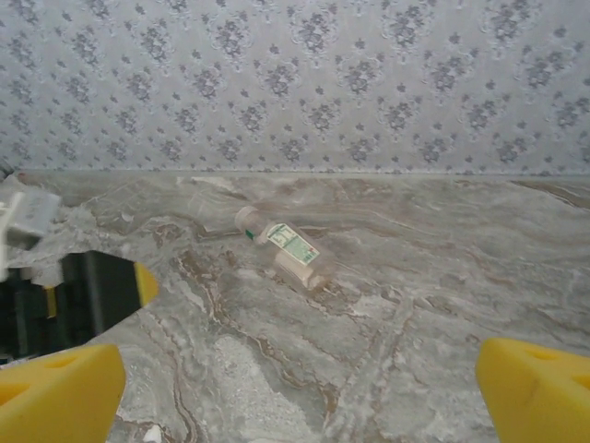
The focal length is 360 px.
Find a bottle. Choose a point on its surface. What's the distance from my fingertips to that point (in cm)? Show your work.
Where the fingertips would meet: at (300, 358), depth: about 9.3 cm
Bottle: at (306, 265), depth: about 44.1 cm
Forward = object depth - fingertip depth = 44.1 - 9.3 = 34.8 cm
Right of the fingertips: about 1.2 cm
Down from the fingertips: about 1.8 cm
Total distance = sqrt(forward^2 + right^2 + down^2) = sqrt(34.8^2 + 1.2^2 + 1.8^2) = 34.9 cm
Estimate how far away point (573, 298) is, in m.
0.43
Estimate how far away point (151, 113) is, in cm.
61.0
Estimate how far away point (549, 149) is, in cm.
53.9
